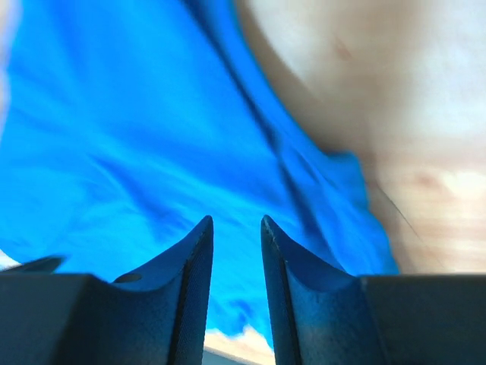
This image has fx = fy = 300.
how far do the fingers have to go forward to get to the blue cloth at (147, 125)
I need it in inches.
3.2 inches
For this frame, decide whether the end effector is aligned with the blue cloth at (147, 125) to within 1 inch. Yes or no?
no
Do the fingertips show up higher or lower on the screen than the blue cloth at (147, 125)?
lower
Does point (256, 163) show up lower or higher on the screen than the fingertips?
higher
